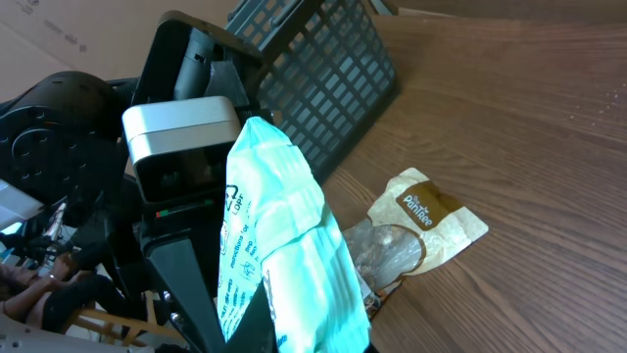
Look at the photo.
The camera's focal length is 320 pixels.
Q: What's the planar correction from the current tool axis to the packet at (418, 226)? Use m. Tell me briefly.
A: Go 0.143 metres right and 0.170 metres down.
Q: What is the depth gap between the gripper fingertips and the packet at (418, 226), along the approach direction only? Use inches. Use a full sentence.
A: To be level with the packet at (418, 226), the gripper must still advance 11.4 inches.
